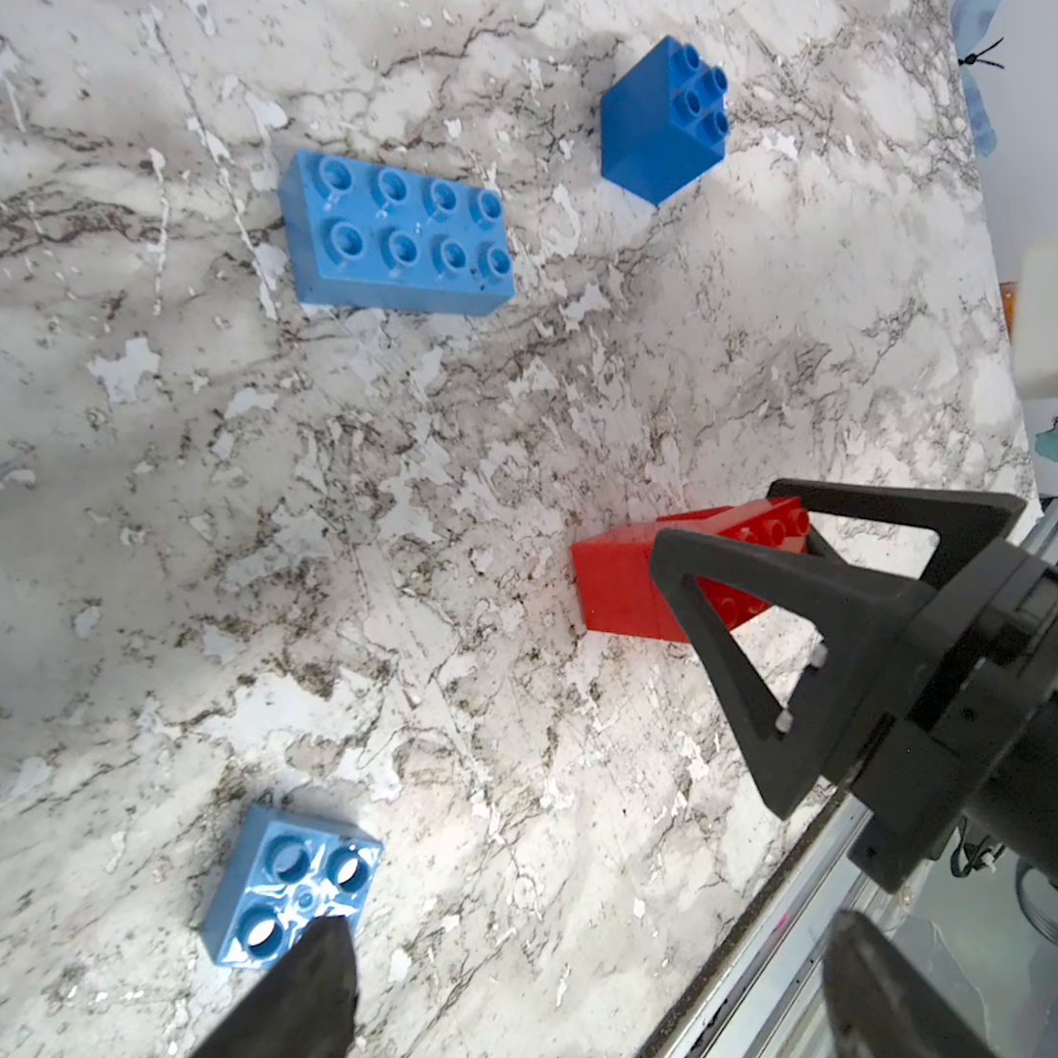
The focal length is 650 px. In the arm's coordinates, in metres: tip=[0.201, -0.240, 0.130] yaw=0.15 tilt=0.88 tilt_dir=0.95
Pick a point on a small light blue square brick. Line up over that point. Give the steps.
Small light blue square brick: at (303, 862)
Going straight down, the gripper lands at: (308, 797)
Error right in the image ≈ -0.008 m
Error up in the image ≈ -0.011 m
Image right, in the arm's axes = (cos(yaw), sin(yaw)) = (cos(0.15), sin(0.15)) = (0.989, 0.149)
Image up, in the arm's axes = (-sin(yaw), cos(yaw)) = (-0.149, 0.989)
Move = error right × image right + error up × image up = -0.008 × (0.989, 0.149) + (-0.011) × (-0.149, 0.989) = (-0.006, -0.012) m
Target = tip + move = (0.201, -0.240) + (-0.006, -0.012) = (0.195, -0.252) m
Distance to move = √((-0.006)² + (-0.012)²) = 0.013 m
Lined up before moving (within 0.02 m)? 0.013 < 0.02, so yes
